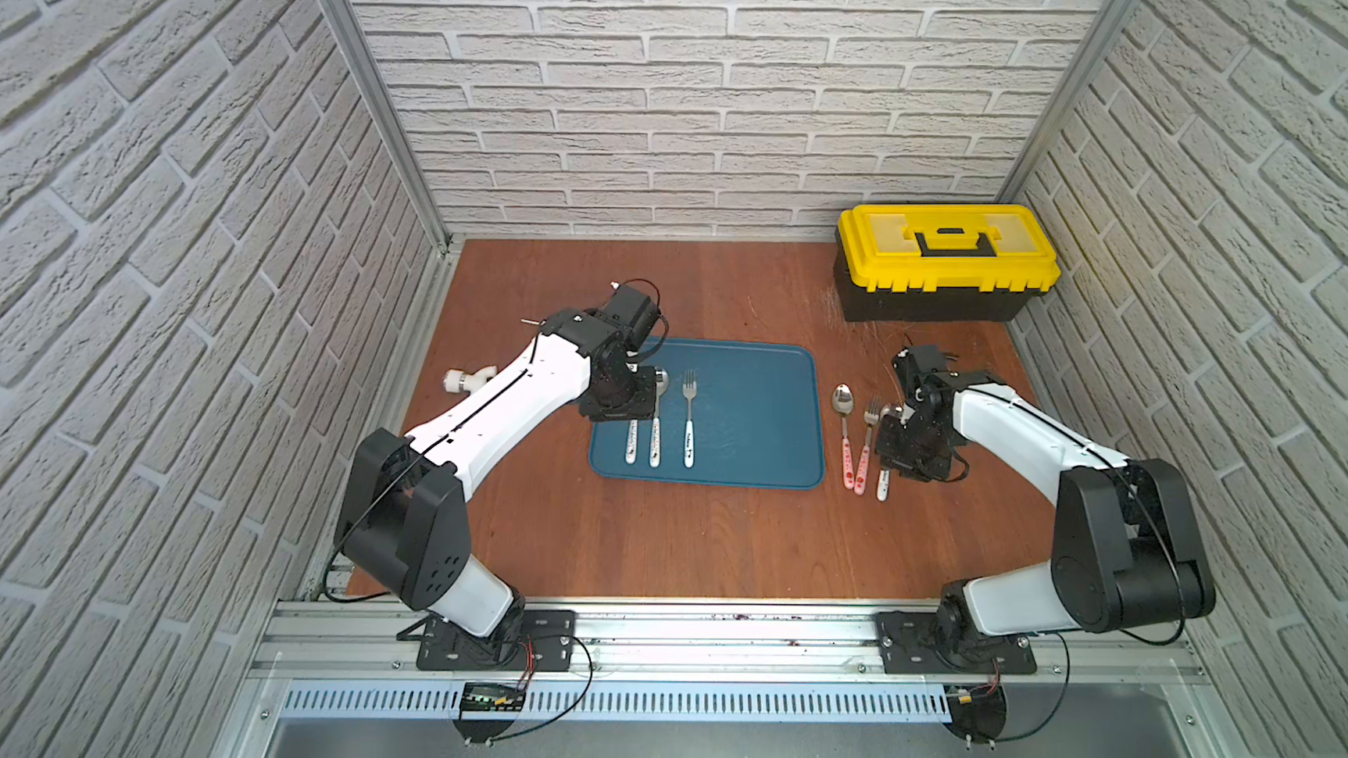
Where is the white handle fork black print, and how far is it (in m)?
(689, 387), 0.997 m
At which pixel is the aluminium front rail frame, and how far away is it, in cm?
(627, 666), 74.5 cm
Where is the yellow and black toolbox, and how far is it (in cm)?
(893, 263), 97.7 cm
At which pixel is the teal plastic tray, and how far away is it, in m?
(757, 405), 0.978 m
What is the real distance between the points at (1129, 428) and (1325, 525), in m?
0.263
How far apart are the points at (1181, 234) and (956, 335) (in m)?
0.383
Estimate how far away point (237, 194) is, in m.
0.688
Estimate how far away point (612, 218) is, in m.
1.227
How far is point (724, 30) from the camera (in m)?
0.914
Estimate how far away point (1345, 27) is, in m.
0.569
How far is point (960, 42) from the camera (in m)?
0.928
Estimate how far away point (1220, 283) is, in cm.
70.7
